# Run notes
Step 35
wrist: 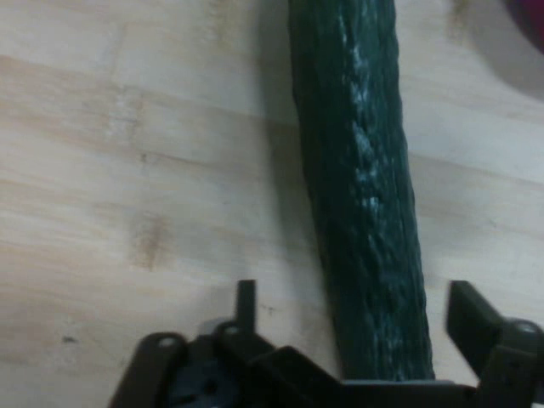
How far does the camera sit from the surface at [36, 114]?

200 mm

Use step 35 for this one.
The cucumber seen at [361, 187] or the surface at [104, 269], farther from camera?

the surface at [104, 269]

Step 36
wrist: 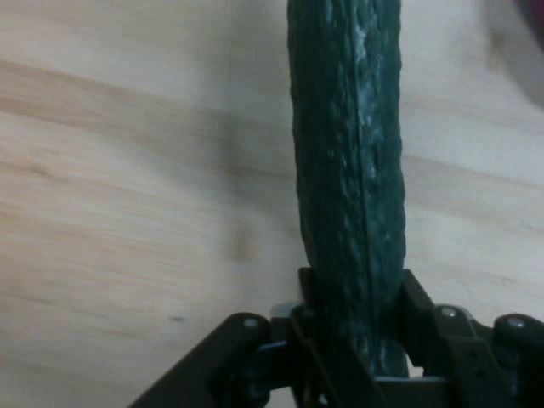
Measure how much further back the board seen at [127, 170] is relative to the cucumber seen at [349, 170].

101 mm

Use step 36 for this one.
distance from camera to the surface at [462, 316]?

134 mm

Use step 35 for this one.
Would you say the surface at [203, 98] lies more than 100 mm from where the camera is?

yes

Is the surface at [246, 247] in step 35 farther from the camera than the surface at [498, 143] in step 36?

no

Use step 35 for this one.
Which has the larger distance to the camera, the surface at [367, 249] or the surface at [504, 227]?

the surface at [504, 227]

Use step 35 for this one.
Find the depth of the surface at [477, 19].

214 mm

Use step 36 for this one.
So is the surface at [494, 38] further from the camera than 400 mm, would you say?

no

